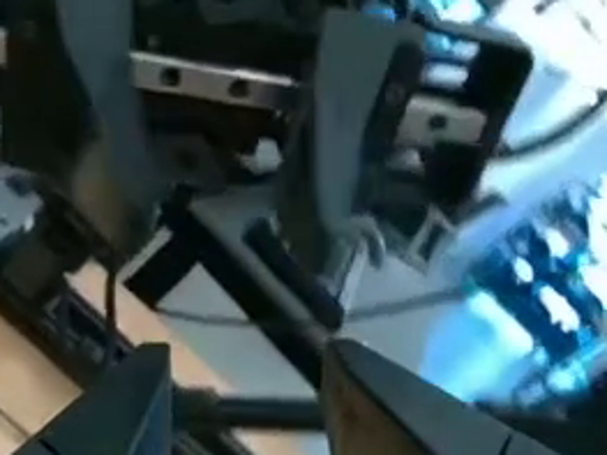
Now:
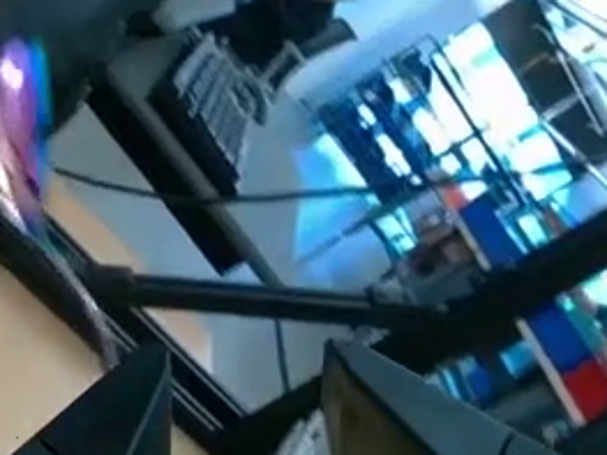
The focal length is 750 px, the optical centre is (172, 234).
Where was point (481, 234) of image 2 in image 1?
out of view
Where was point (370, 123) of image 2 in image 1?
[528, 278]
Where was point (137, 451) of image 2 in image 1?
on the gripper
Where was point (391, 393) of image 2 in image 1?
on the gripper
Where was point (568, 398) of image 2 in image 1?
out of view
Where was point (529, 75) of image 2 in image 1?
out of view
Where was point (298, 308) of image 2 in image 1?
hidden
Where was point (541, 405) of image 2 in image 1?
out of view
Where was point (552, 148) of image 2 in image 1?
out of view
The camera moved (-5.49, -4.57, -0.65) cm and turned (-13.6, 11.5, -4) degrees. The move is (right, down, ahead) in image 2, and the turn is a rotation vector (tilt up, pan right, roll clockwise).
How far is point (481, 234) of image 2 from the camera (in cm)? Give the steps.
In image 1: out of view, so can't triangulate
Estimated depth ≈ 454.8 cm
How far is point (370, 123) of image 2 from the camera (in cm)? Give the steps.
In image 1: (528, 278)
Lens distortion: small
Without the rotation = (528, 278) rotated by (13.6, -11.5, 4) degrees = (362, 120)
Shift in x = 362 − 370 = -8 px, too small to triangulate
Estimated depth ≈ 469.9 cm
